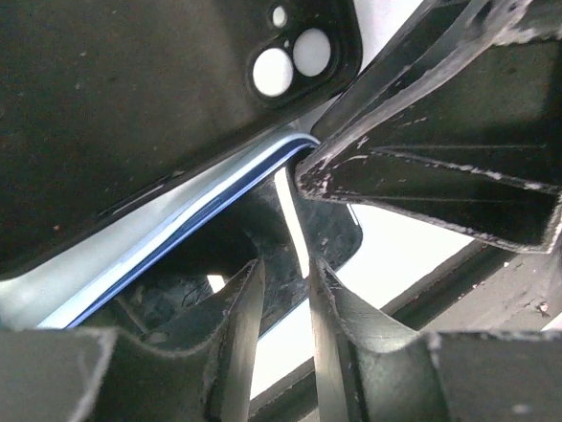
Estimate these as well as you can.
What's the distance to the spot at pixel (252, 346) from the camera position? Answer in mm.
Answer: Its depth is about 126 mm.
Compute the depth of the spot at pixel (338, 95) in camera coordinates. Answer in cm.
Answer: Maybe 14.7 cm.
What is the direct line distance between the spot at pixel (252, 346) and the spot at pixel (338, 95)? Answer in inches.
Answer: My estimate is 3.9 in.
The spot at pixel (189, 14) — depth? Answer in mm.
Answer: It's 116 mm away.
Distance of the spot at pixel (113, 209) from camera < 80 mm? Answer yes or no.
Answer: No
